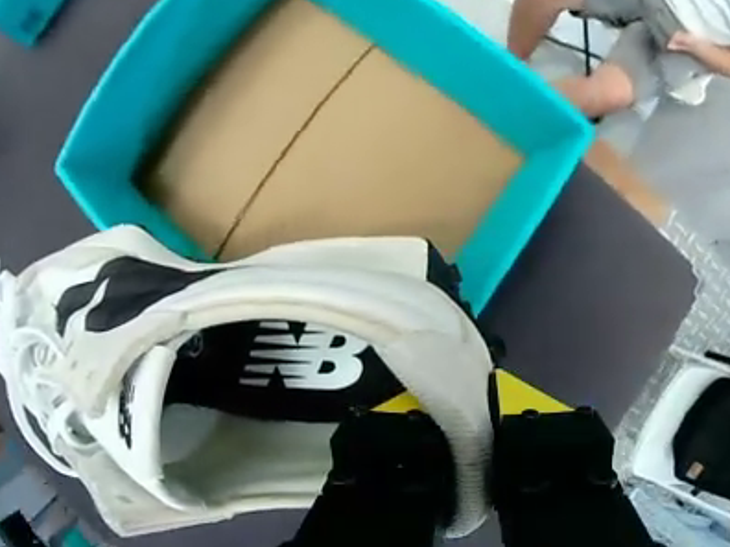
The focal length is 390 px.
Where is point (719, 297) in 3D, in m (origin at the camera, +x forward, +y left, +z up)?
(1.139, -1.472, -0.155)

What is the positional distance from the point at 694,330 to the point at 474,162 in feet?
4.875

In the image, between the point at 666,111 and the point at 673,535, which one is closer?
the point at 673,535

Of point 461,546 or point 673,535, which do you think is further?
point 673,535

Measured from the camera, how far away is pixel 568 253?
0.391m

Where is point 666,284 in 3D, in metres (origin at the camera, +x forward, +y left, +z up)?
(0.389, -0.380, -0.025)

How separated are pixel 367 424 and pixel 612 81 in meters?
0.936

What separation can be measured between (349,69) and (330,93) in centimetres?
3.3

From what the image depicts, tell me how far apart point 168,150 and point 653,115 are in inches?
61.56

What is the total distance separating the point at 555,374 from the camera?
0.408 meters

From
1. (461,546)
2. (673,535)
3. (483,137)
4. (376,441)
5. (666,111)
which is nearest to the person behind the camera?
(376,441)

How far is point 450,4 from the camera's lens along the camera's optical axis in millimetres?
1093

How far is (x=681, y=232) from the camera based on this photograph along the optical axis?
1132 mm

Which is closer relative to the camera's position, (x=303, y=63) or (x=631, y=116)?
(x=303, y=63)

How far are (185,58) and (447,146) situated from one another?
0.300 metres

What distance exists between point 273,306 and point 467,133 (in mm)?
346

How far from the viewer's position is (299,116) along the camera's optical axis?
0.384 m

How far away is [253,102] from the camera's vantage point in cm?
38.4

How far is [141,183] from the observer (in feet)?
1.312

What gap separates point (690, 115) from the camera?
3.532ft

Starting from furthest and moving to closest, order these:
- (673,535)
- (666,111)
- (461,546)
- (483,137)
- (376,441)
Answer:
1. (666,111)
2. (673,535)
3. (461,546)
4. (483,137)
5. (376,441)

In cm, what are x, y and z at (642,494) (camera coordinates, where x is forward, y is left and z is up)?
(106.5, -99.4, -93.7)

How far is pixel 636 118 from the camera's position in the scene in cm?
110.0
